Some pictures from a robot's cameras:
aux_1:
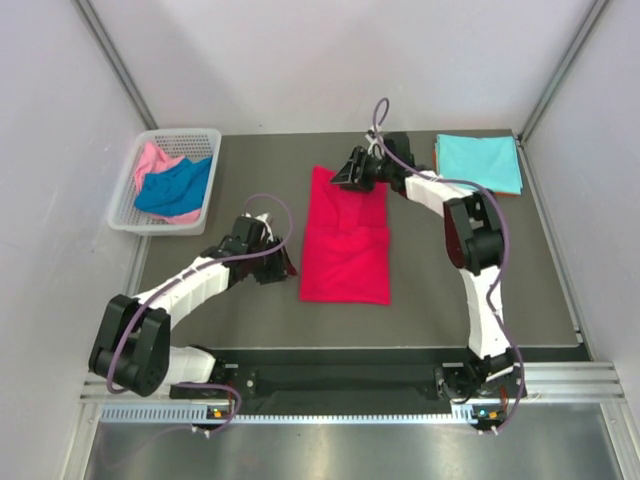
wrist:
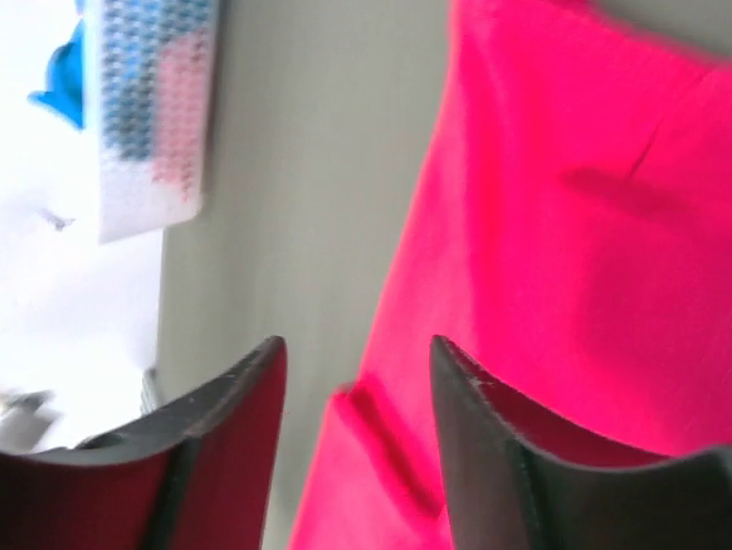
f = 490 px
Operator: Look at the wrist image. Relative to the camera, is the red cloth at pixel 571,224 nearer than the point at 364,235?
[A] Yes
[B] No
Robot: A
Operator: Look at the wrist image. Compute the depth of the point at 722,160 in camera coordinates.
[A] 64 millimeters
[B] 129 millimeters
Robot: B
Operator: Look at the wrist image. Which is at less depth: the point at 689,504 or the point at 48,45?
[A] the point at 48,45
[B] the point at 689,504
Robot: B
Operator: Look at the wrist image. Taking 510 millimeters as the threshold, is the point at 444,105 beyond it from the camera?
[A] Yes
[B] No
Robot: B
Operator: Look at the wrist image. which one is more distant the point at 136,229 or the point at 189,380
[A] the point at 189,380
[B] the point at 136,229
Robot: A
